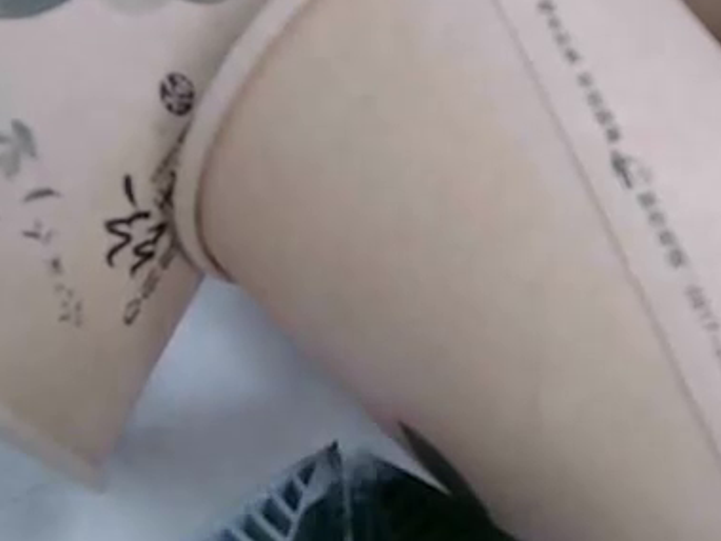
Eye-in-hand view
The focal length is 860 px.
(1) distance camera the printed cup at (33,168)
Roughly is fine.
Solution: 11 cm.
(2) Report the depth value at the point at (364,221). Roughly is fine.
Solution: 10 cm.
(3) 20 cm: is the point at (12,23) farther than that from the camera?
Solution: No.
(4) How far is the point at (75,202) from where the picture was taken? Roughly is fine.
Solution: 11 cm.
